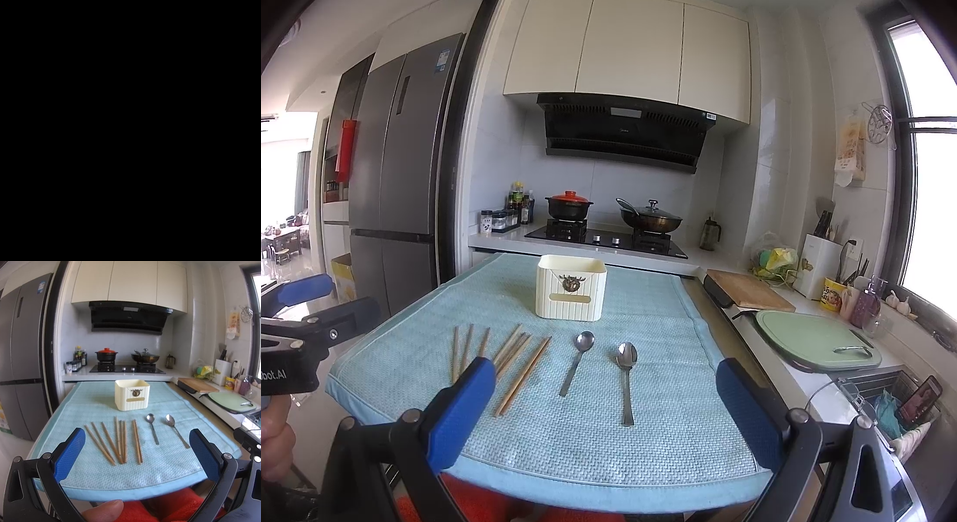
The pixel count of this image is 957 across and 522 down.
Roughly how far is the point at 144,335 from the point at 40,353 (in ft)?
4.051

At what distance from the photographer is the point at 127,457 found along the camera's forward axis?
0.343 metres

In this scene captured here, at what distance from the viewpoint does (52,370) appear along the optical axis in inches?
34.79

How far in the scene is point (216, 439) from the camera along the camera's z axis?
39.9 cm

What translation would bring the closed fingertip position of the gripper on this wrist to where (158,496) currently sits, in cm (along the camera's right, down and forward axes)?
(6.4, 23.1, 9.8)

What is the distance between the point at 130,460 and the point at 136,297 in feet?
4.338

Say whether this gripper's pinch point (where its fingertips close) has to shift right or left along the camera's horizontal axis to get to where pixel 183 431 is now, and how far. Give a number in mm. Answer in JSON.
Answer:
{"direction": "right", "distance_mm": 216}

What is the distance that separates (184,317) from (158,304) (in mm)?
363

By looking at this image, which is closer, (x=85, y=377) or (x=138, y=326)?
(x=85, y=377)

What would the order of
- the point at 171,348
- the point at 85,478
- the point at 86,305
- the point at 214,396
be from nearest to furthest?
the point at 85,478
the point at 214,396
the point at 86,305
the point at 171,348

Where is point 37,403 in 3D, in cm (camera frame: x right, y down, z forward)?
(-90.9, 11.0, 96.3)

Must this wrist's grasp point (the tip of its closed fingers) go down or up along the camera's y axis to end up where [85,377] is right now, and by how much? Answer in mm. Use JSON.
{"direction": "up", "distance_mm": 161}

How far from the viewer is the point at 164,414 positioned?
59.6 cm

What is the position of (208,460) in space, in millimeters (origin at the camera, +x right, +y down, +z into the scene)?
(56, 50, 66)

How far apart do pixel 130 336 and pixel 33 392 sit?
129.8cm

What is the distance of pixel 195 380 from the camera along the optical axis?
0.984m

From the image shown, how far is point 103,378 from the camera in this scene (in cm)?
104.4

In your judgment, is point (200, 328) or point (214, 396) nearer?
point (214, 396)

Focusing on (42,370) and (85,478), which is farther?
(42,370)

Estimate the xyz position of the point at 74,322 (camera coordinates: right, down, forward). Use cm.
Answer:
(-64.7, -78.8, 114.5)

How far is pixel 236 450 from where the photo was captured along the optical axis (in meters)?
0.314

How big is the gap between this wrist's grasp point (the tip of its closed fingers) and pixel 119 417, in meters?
0.439

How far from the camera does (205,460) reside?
0.070m

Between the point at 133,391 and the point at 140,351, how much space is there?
1119 mm

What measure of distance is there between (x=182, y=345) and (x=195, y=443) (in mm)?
1454

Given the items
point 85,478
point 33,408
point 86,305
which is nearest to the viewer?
point 85,478

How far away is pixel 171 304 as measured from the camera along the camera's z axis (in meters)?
1.046
